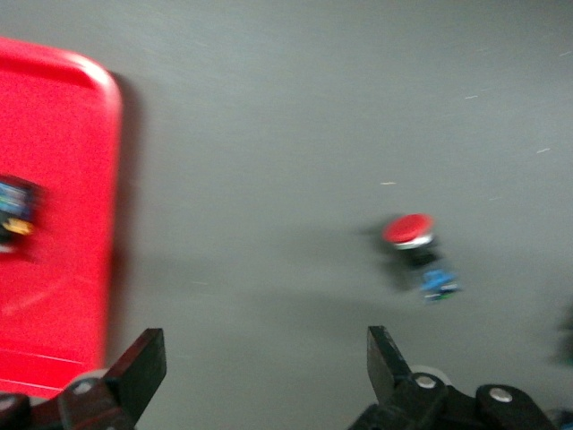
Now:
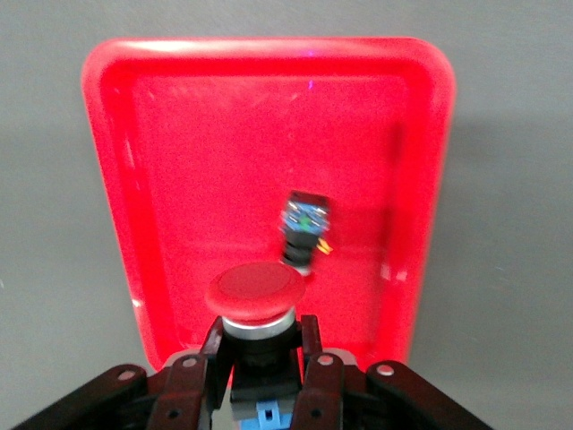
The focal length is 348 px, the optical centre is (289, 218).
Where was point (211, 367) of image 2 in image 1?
on the gripper
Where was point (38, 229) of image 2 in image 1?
out of view
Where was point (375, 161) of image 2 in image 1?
[78, 155]
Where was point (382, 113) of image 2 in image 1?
[85, 115]
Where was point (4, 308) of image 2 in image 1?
out of view
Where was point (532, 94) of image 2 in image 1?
[203, 126]
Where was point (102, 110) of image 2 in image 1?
out of view
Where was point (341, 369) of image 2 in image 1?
on the gripper
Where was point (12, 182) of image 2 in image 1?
out of view
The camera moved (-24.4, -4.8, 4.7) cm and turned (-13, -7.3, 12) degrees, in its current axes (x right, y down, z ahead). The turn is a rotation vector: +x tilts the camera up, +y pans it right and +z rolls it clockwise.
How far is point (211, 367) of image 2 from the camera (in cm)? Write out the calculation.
Match in image 1: it moves with the camera, so can't triangulate
Depth by eye ~ 12.3 cm
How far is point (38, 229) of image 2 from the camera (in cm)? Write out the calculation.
Match in image 1: out of view, so can't triangulate
Depth by eye ~ 33.6 cm
